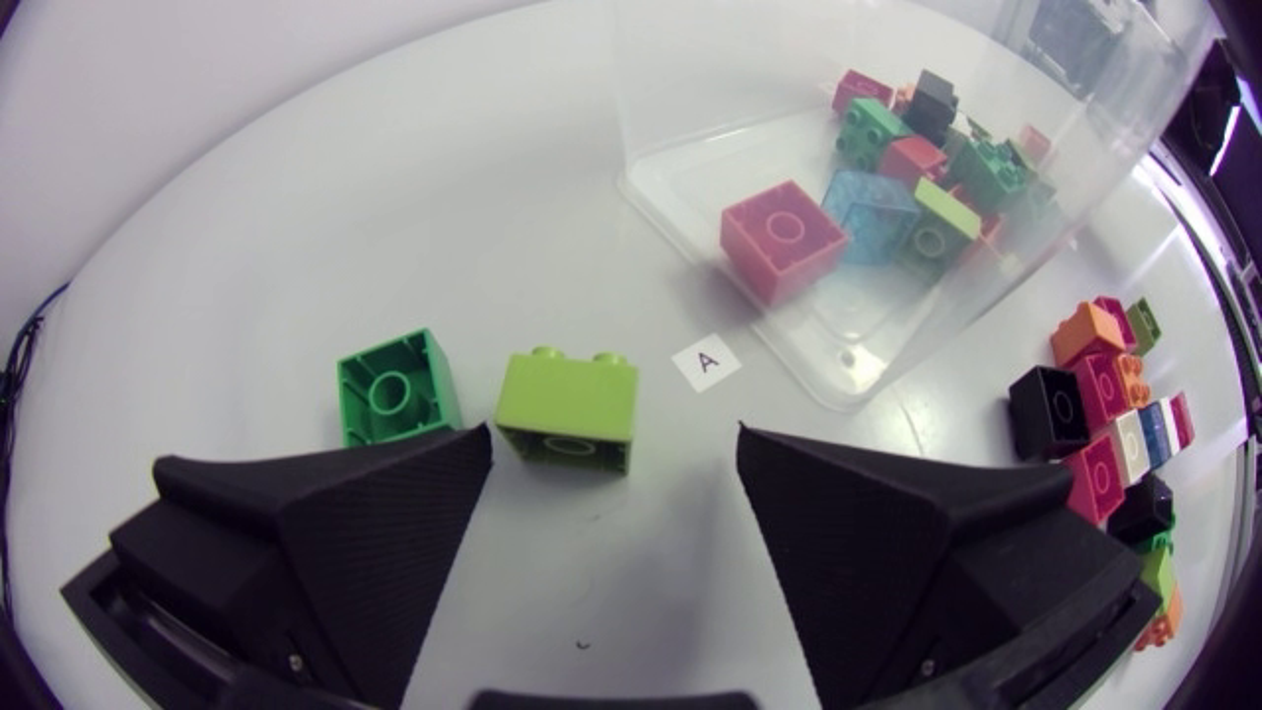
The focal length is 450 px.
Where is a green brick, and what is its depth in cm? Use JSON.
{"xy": [566, 397], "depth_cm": 10.1}
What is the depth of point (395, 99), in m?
0.247
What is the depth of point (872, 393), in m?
0.131
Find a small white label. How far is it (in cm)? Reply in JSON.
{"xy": [706, 361], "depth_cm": 14.0}
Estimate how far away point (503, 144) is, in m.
0.206
